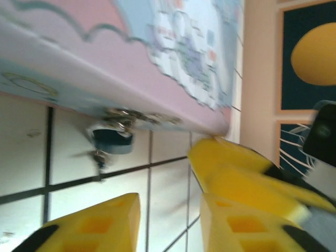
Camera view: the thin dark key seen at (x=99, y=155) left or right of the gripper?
left
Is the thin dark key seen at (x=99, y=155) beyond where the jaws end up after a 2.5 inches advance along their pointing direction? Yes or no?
No.
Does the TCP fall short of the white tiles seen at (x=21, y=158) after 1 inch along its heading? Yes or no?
No.
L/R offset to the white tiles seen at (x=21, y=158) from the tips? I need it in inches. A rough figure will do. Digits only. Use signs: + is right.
-3
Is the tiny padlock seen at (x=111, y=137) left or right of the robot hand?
left
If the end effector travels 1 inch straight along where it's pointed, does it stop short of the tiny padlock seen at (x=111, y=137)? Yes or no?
Yes.
